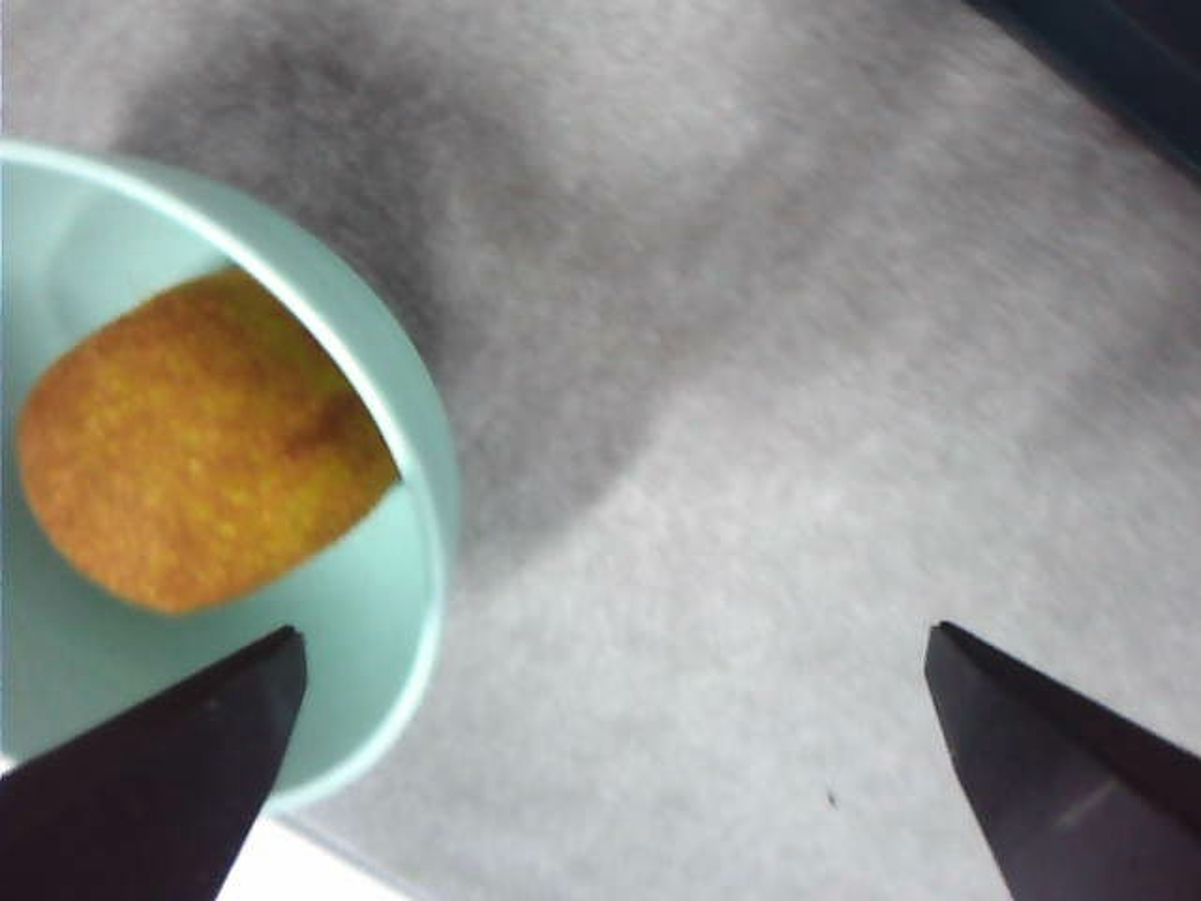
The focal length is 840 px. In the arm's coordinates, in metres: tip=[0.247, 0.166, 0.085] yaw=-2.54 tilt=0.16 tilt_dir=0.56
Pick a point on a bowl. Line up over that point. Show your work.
Bowl: at (423, 470)
Spot straight below the gripper: (667, 482)
Gap right in the image ≈ -0.032 m
Gap up in the image ≈ 0.022 m
Image right, in the arm's axes = (cos(yaw), sin(yaw)) = (cos(-2.54), sin(-2.54)) = (-0.824, -0.566)
Image up, in the arm's axes = (-sin(yaw), cos(yaw)) = (0.566, -0.824)
Move = gap right × image right + gap up × image up = -0.032 × (-0.824, -0.566) + 0.022 × (0.566, -0.824) = (0.039, 0.000) m
Target = tip + move = (0.247, 0.166) + (0.039, 0.000) = (0.286, 0.166) m
Distance to move = √(0.039² + 0.000²) = 0.039 m
Lined up before the move (within 0.02 m)? 0.039 ≥ 0.02, so no
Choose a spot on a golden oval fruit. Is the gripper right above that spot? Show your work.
Golden oval fruit: at (197, 442)
Spot straight below the gripper: (667, 482)
Gap right in the image ≈ -0.074 m
Gap up in the image ≈ 0.021 m
Image right, in the arm's axes = (cos(yaw), sin(yaw)) = (cos(-2.54), sin(-2.54)) = (-0.824, -0.566)
Image up, in the arm's axes = (-sin(yaw), cos(yaw)) = (0.566, -0.824)
Move = gap right × image right + gap up × image up = -0.074 × (-0.824, -0.566) + 0.021 × (0.566, -0.824) = (0.073, 0.025) m
Target = tip + move = (0.247, 0.166) + (0.073, 0.025) = (0.320, 0.191) m
Distance to move = √(0.073² + 0.025²) = 0.077 m
Lined up (within 0.02 m)? 0.077 ≥ 0.02, so no
